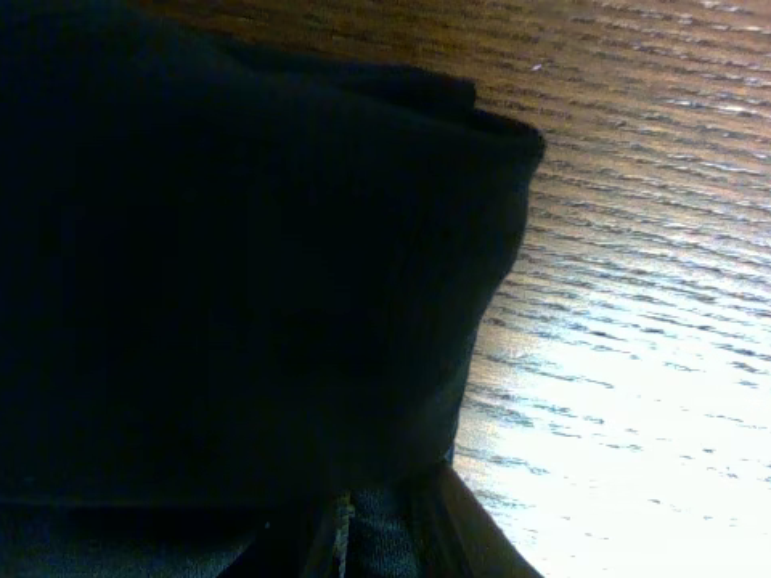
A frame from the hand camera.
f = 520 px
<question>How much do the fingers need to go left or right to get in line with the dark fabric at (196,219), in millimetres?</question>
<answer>28 mm left or so.</answer>
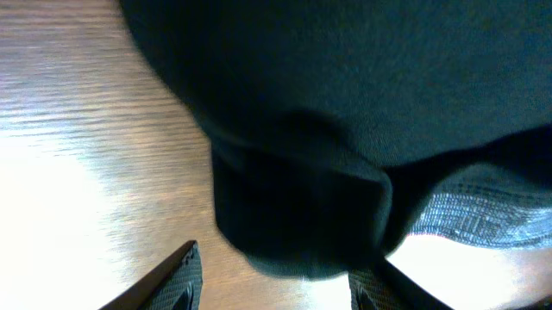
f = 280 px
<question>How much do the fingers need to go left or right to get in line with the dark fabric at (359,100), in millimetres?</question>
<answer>31 mm right or so.</answer>
